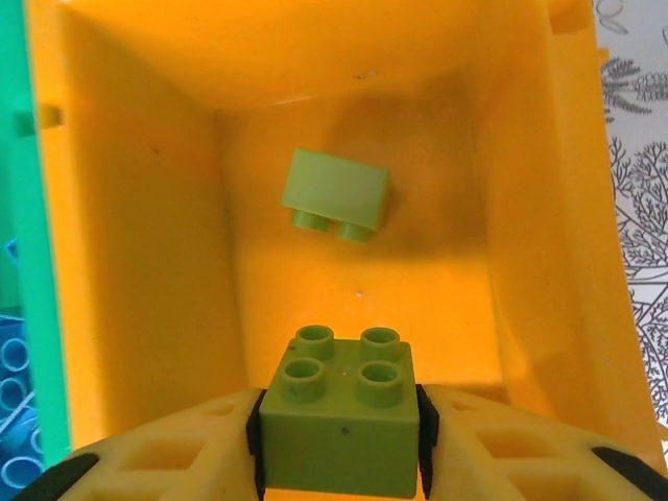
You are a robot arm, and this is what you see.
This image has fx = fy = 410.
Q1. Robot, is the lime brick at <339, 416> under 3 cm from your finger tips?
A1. yes

